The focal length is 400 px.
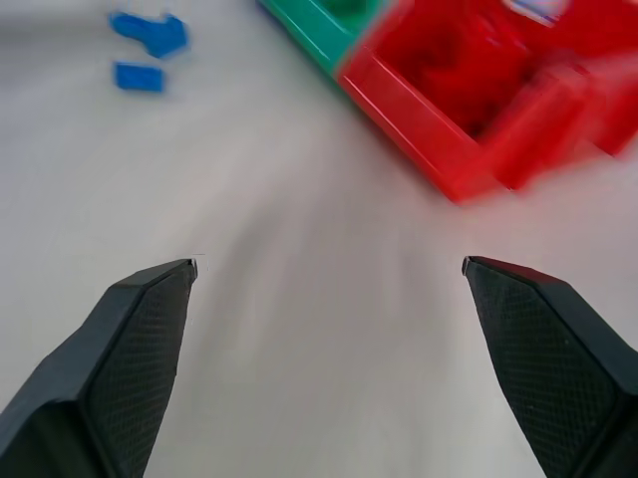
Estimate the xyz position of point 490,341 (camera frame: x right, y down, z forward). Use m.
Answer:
(0.041, 0.024, 0.091)

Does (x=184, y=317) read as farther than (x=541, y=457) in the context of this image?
Yes

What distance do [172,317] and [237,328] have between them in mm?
73

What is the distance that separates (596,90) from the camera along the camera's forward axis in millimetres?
161

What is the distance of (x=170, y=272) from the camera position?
0.086m

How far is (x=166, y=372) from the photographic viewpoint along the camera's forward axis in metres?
0.082

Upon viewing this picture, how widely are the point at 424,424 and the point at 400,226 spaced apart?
9.7 cm

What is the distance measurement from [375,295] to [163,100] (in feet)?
0.639

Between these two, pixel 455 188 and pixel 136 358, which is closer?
pixel 136 358

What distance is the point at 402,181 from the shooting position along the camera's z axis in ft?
0.728

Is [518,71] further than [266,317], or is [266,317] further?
[518,71]

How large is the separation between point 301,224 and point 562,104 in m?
0.126

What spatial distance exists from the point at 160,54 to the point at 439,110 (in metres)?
0.208

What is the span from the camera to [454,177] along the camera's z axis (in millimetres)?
195

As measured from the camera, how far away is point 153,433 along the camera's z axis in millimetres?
74

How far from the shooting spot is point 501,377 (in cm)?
8.5

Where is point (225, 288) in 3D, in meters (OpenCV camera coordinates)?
(-0.038, 0.022, 0.172)

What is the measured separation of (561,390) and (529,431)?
1.4cm

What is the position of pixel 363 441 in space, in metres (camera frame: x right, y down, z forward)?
(0.017, 0.069, 0.131)

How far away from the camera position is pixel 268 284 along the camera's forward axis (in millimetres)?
175

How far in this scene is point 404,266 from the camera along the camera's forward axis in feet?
0.603

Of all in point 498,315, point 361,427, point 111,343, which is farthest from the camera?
point 361,427

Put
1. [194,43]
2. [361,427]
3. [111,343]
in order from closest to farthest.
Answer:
[111,343] → [361,427] → [194,43]
